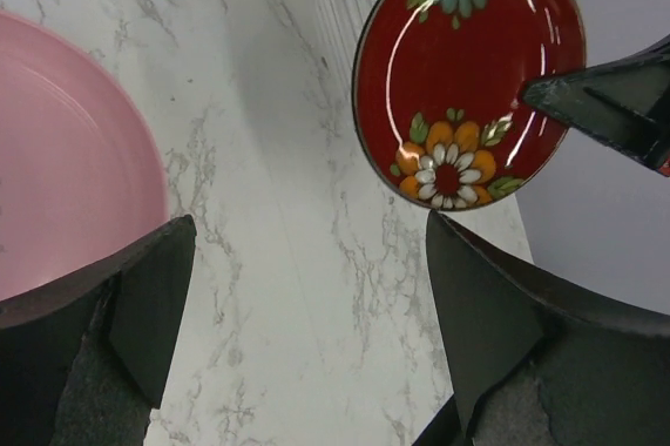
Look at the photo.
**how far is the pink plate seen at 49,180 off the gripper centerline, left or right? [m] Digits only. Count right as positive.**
-0.148

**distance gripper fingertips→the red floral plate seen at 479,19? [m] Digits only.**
0.192

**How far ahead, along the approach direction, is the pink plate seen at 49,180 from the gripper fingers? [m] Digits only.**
0.080

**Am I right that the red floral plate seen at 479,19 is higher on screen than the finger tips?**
yes

